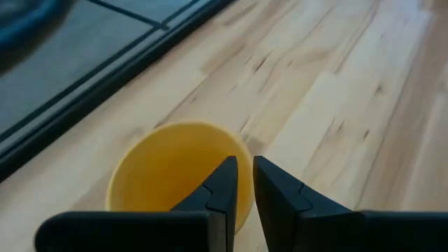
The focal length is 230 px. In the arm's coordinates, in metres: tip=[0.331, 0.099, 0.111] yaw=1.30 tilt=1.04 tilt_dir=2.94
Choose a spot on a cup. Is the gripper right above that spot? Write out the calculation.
Cup: at (175, 171)
Going straight down, the gripper lands at: (253, 236)
Offset right in the image: about -0.050 m
Offset up in the image: about 0.022 m
Image right, in the arm's axes = (cos(yaw), sin(yaw)) = (cos(1.30), sin(1.30)) = (0.267, 0.964)
Image up, in the arm's axes = (-sin(yaw), cos(yaw)) = (-0.964, 0.267)
Move = offset right * image right + offset up * image up = -0.050 * (0.267, 0.964) + 0.022 * (-0.964, 0.267) = (-0.035, -0.042) m
Target = tip + move = (0.331, 0.099) + (-0.035, -0.042) = (0.296, 0.057) m
Distance to move = sqrt((-0.035)^2 + (-0.042)^2) = 0.055 m
Lined up (within 0.02 m)? 0.055 >= 0.02, so no
